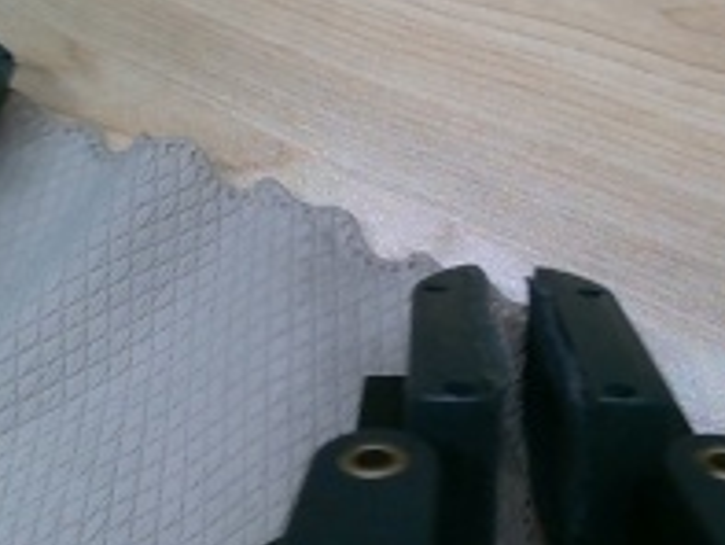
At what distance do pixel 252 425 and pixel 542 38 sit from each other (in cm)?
8.7

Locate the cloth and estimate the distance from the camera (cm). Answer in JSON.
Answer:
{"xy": [27, 406], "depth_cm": 10.7}

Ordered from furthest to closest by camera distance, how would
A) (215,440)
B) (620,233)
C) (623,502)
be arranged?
(620,233)
(215,440)
(623,502)

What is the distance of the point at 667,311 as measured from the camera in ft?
0.37

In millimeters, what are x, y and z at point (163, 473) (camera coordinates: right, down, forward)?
(-24, 25, 99)

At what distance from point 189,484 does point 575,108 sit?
8.5cm

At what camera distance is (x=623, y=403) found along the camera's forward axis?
0.233ft

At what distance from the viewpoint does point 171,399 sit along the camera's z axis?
0.10 m

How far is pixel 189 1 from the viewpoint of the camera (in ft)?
0.53

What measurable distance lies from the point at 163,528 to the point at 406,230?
5.7 centimetres

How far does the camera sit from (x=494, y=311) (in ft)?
0.32

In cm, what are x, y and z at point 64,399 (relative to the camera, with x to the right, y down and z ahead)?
(-3.8, 1.7, 10.6)

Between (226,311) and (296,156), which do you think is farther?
(296,156)

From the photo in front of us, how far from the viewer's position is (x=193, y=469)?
99 millimetres

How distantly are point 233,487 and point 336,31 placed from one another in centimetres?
8.9

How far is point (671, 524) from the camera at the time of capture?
65 millimetres

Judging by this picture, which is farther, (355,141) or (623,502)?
(355,141)

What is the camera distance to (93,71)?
0.507ft
